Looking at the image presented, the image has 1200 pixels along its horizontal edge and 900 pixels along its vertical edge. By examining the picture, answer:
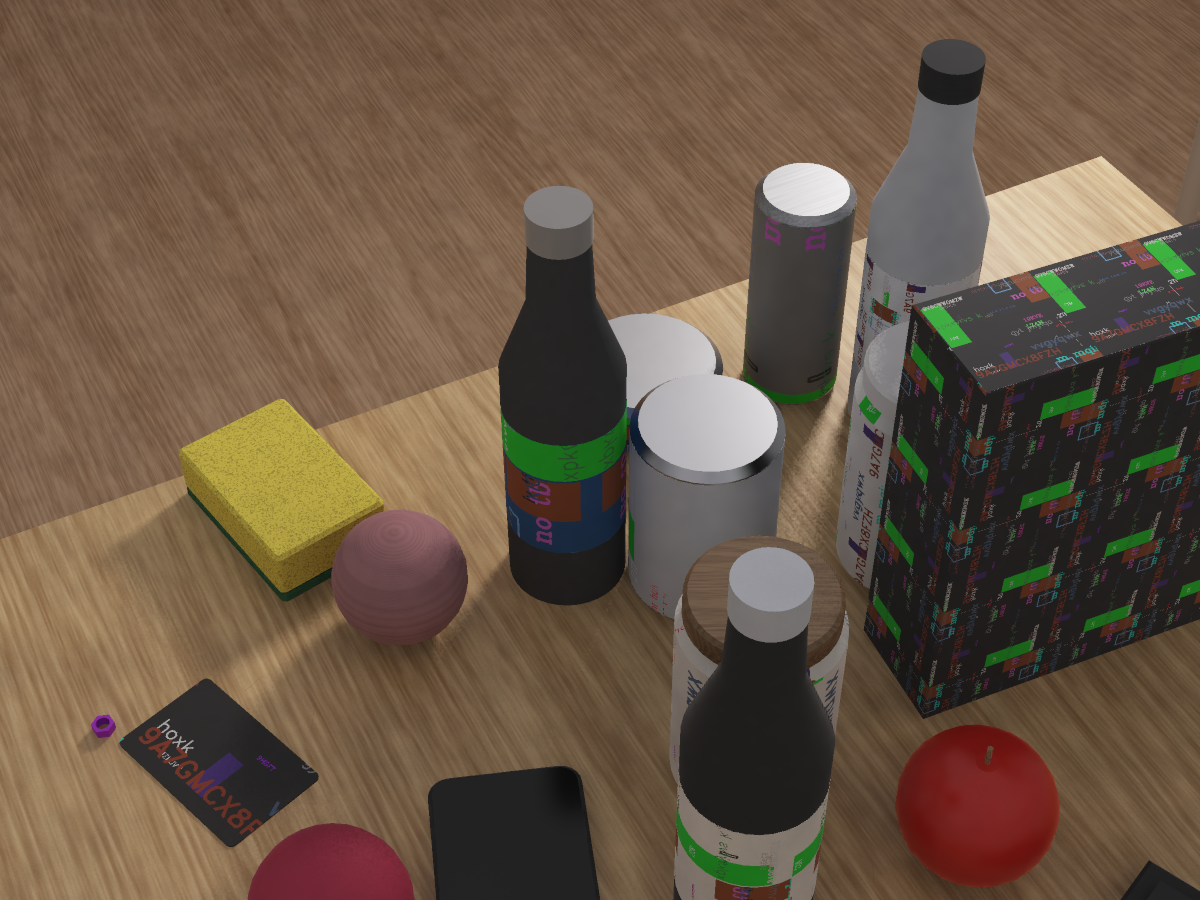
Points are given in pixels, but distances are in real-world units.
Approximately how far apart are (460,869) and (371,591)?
0.140 metres

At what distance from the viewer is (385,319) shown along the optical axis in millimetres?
2428

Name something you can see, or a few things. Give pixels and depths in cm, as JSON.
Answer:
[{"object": "can", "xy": [698, 478], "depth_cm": 87.3}, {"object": "nut", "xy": [100, 722], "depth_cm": 90.7}]

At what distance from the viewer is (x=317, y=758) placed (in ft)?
2.933

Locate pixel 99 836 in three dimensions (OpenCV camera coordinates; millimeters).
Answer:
(-229, 177, 864)

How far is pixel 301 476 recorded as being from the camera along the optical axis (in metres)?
0.977

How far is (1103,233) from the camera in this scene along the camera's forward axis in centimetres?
116.7

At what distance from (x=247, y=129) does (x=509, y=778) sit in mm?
1998

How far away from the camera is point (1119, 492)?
0.841m

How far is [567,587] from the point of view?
37.37 inches

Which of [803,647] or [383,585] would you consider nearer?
[803,647]

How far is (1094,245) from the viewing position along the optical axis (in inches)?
45.61

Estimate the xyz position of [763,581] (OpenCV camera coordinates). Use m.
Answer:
(0.058, 0.046, 0.666)

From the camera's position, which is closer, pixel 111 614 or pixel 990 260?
pixel 111 614

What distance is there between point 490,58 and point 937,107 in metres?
2.015

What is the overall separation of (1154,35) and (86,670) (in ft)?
7.718

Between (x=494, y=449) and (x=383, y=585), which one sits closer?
(x=383, y=585)

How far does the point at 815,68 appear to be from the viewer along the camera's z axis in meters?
2.820
